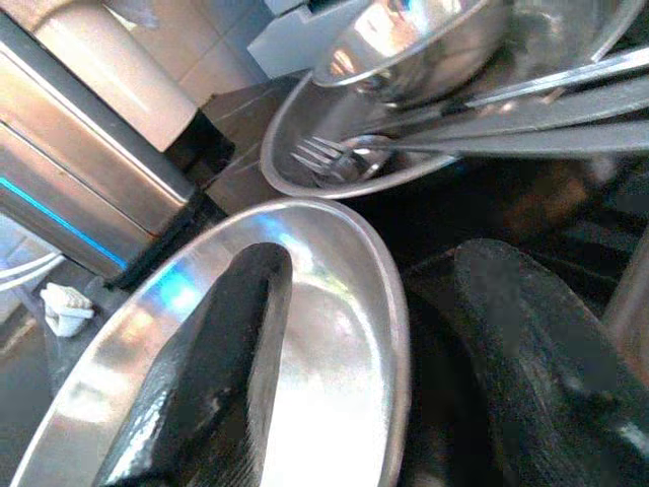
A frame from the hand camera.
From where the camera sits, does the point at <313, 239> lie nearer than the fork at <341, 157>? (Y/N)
Y

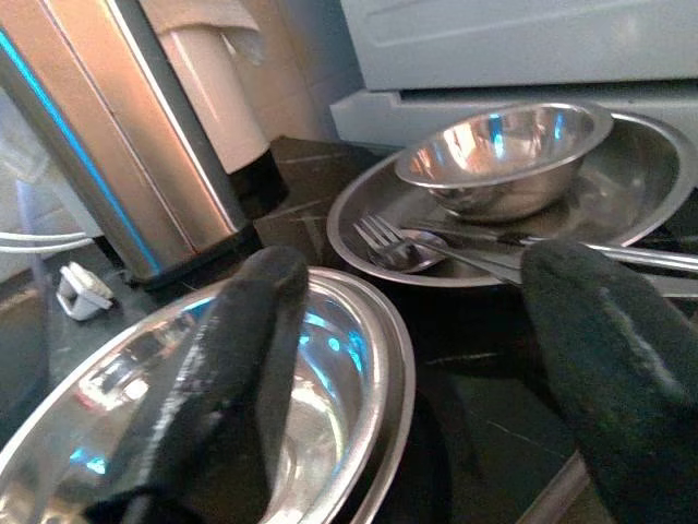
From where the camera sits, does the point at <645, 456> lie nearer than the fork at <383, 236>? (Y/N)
Y

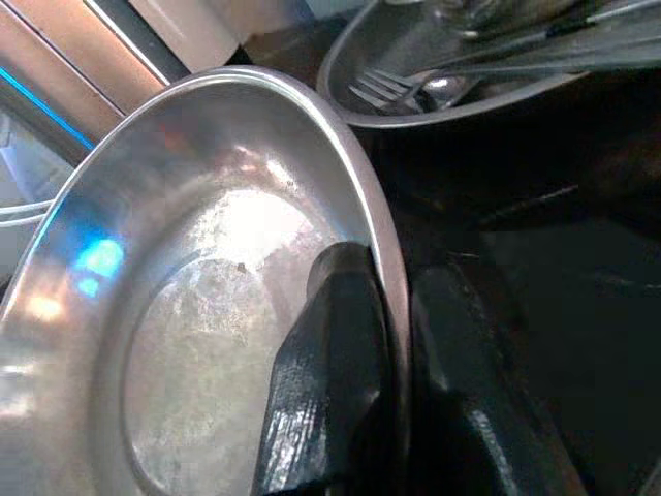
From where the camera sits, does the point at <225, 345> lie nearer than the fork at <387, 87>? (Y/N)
Y

